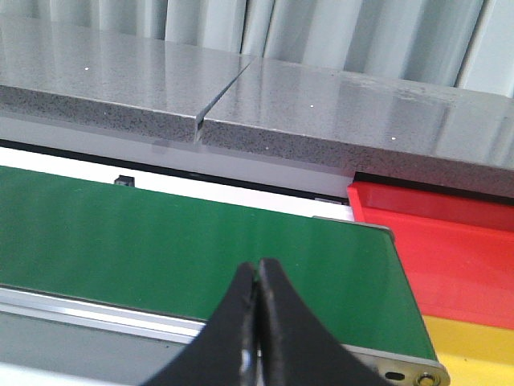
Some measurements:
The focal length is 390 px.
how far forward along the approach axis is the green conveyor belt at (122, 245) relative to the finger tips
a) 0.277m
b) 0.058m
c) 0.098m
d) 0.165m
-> d)
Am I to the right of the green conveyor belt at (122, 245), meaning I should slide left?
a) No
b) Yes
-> b)
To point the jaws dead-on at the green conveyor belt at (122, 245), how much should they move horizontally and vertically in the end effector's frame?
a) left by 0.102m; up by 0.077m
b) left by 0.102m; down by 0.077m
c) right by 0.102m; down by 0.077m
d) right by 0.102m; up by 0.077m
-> b)
